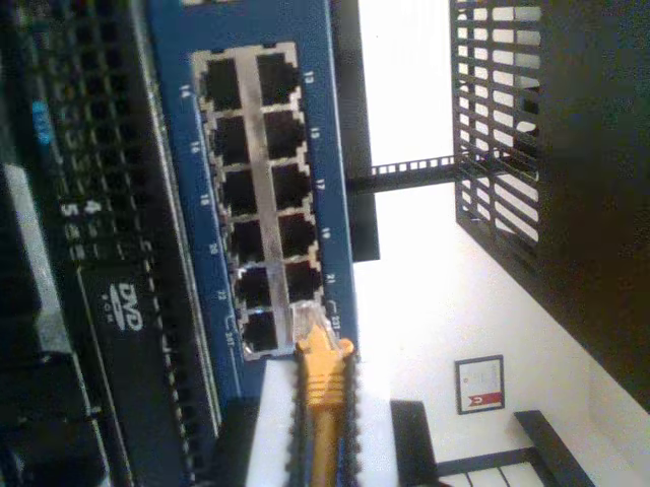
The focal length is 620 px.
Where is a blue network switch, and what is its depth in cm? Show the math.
Position in the image: (245, 66)
Edge pixels: (181, 204), (343, 178)
Apparent size = √((343 - 181)² + (204 - 178)²) = 164 px
Real size ≈ 4.3 cm
Depth = focal length × real size / apparent size = 620 × 4.3 / 164 = 16.3 cm
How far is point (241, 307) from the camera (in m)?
0.173
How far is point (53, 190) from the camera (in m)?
0.145
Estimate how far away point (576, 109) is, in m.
0.336
